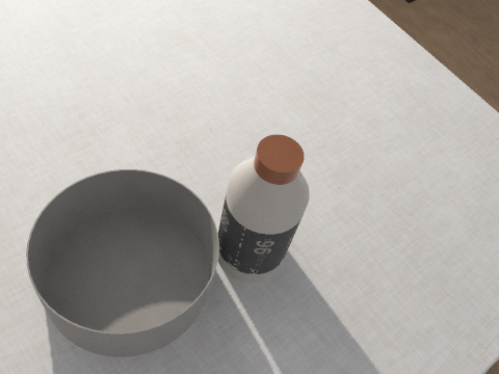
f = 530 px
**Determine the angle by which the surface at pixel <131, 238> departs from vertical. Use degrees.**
90 deg.

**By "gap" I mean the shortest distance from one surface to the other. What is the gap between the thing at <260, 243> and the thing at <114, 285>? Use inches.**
0.2 inches.

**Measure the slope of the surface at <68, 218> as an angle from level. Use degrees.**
88 deg.

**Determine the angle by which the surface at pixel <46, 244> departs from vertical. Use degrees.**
2 deg.

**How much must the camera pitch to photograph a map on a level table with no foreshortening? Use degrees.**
36 deg.

